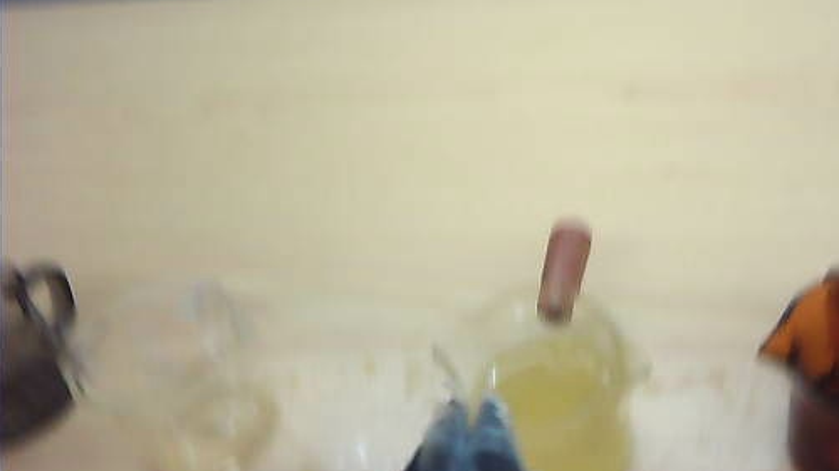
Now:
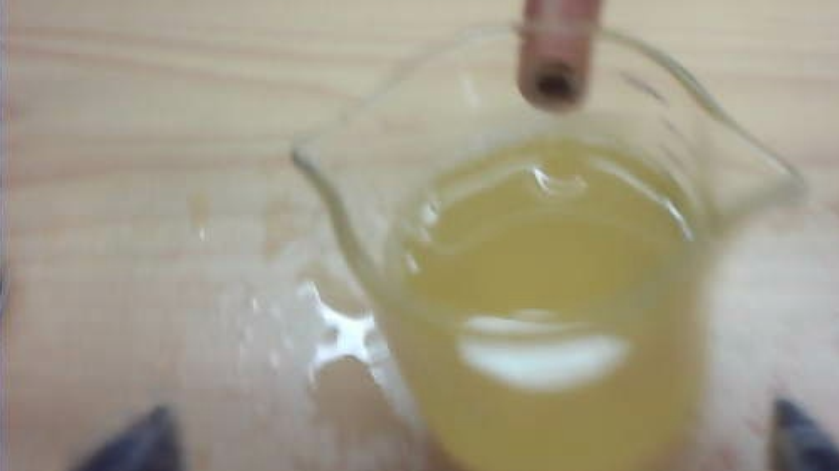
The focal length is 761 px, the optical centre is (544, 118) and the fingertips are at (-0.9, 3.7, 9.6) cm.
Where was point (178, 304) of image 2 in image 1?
[364, 422]
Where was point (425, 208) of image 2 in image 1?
[493, 374]
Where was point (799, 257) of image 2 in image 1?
[685, 402]
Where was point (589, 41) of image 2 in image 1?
[569, 296]
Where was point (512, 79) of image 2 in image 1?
[537, 304]
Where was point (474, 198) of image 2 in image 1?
[517, 371]
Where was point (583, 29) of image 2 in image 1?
[569, 290]
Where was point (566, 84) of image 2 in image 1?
[561, 314]
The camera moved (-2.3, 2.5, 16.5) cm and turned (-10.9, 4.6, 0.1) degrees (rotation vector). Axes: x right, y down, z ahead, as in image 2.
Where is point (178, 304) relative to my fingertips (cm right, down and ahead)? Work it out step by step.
Same point in image 1: (364, 422)
Lens distortion: small
With the camera's turn undone = (364, 422) rotated by (10.9, -4.6, -0.1) degrees = (310, 269)
Parallax in x = 310 − 178 = 132 px
Pixels from centre = 310 − 544 = -234 px
Depth = (focal length × move right − pixels from centre × move ahead) ÷ parallax = (761 × (-2.3) − (-234) × 16.5) ÷ 132 = (-1750.3 − (-3861)) ÷ 132 = 2110.7 ÷ 132 = 16.0 cm
Right of the camera = (x − centre x) × depth ÷ focal length = (178 − 544) × 16.0 ÷ 761 = -7.7 cm
Down from the camera = (y − centre y) × depth ÷ focal length = (304 − 118) × 16.0 ÷ 761 = 3.9 cm
Offset = (right, down, depth) − fingertips = (-7.7, 3.9, 16.0) − (-0.9, 3.7, 9.6) = (-6.8, 0.2, 6.4) cm
Is that point where the fingertips would close? no
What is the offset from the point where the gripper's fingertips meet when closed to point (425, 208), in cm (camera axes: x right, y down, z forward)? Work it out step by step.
Same point in image 1: (493, 374)
Lens distortion: small, but the shift is too small to rely on once the turn is undone
Depth by eye ≈ 17.5 cm
Right of the camera = (x − centre x) × depth ÷ focal length = (425 − 544) × 17.5 ÷ 761 = -2.7 cm
Down from the camera = (y − centre y) × depth ÷ focal length = (208 − 118) × 17.5 ÷ 761 = 2.1 cm
Offset = (right, down, depth) − fingertips = (-2.7, 2.1, 17.5) − (-0.9, 3.7, 9.6) = (-1.8, -1.6, 7.9) cm
Is that point where the fingertips would close? no
